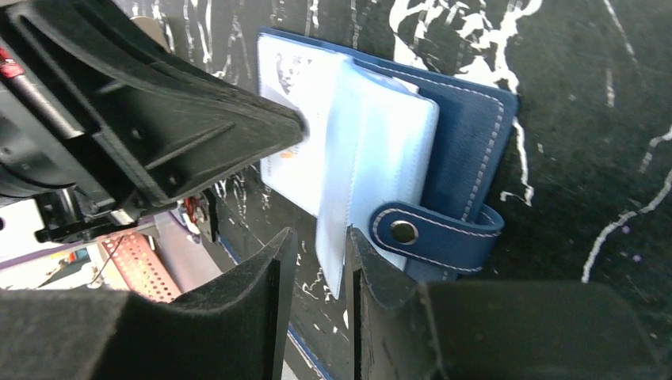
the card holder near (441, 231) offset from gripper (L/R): Right 44 mm.
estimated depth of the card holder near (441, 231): 119 mm.
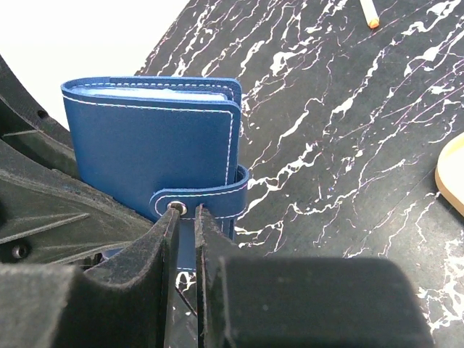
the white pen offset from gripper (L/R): Right 236 mm.
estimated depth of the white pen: 416 mm.
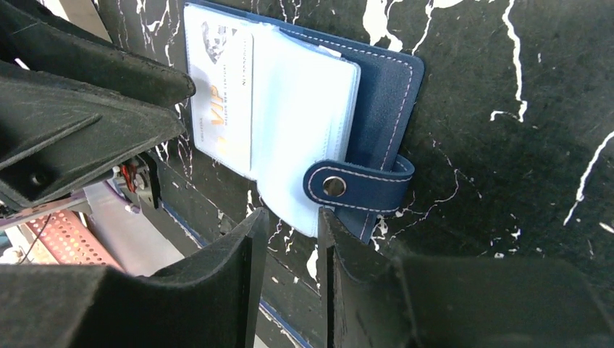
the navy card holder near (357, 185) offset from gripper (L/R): Right 29 mm.
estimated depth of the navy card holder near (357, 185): 132 mm.
